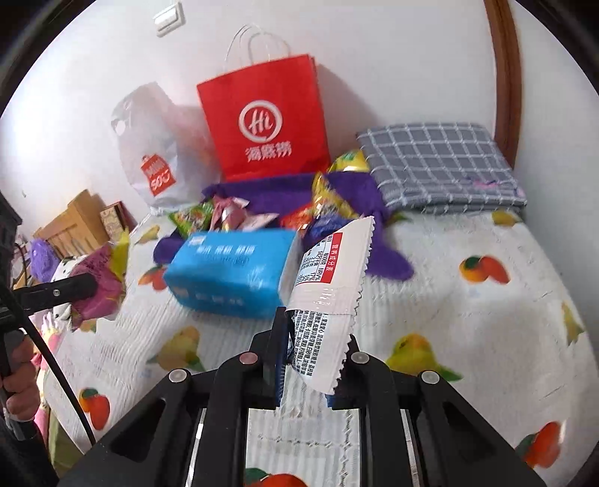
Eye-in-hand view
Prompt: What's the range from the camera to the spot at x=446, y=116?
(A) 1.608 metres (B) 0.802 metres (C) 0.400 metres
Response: C

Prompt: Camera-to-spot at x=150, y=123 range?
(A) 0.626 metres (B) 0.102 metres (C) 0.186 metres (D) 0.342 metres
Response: D

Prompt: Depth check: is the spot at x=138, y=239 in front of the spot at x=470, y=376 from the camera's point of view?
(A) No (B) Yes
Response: A

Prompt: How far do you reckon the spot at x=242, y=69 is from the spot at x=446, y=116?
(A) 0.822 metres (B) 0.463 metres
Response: B

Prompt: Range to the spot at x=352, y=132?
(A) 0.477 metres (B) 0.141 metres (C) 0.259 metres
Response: A

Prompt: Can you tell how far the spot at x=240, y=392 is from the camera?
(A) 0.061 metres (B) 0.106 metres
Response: A

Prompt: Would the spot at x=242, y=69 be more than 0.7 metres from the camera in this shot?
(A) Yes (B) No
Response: B

